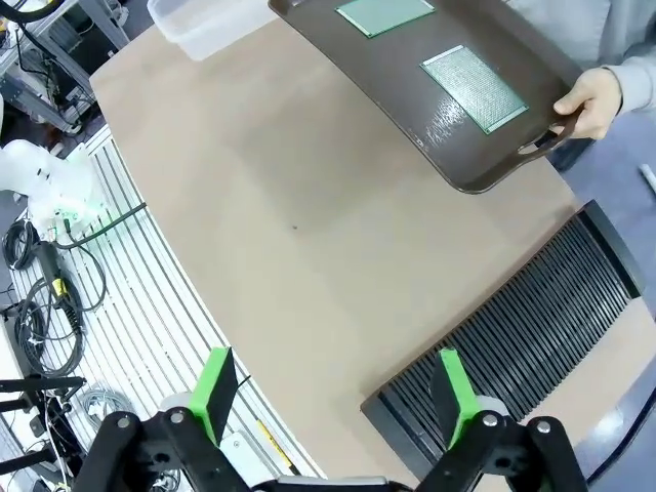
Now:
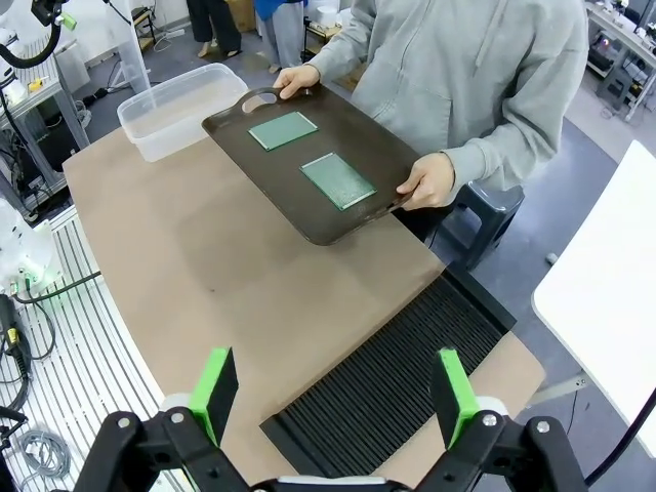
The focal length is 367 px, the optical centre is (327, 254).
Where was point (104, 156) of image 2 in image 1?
[138, 61]
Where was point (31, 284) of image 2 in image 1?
[71, 223]
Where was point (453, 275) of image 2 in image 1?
[590, 216]
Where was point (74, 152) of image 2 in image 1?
[112, 53]
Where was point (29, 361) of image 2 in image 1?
[80, 313]
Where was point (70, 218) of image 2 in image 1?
[107, 138]
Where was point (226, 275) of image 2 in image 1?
[310, 205]
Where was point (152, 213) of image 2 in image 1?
[206, 127]
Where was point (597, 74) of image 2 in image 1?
out of view
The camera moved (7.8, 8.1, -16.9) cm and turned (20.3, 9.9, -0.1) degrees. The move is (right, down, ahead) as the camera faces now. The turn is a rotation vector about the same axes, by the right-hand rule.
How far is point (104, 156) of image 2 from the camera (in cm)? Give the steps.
Same point in image 1: (138, 61)
Lens distortion: too large to triangulate
Depth ≈ 85.0 cm
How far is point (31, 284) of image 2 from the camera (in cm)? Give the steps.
Same point in image 1: (71, 223)
Lens distortion: too large to triangulate
Depth ≈ 75.6 cm
